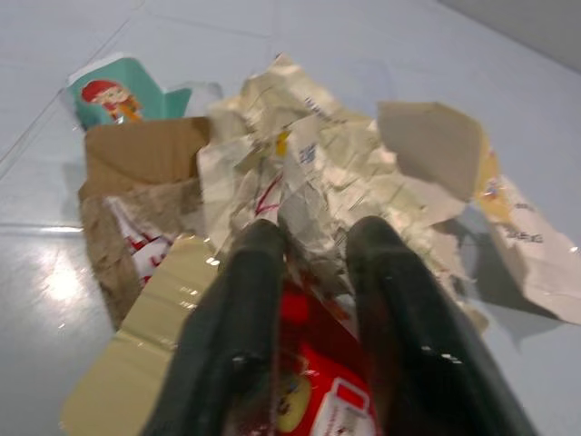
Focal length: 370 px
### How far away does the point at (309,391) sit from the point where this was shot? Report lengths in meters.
0.108 meters

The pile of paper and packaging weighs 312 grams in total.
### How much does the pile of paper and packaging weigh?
312 grams

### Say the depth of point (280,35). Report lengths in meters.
0.334 meters

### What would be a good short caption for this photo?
Gripper over a pile of paper waste

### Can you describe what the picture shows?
Two dark gripper fingers reach over a pile of crumpled paper, cardboard and colourful packaging on a pale, shiny surface.

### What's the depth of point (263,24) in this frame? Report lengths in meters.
0.340 meters

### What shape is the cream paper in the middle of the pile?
It is crumpled and irregular, with many creases and uneven edges.

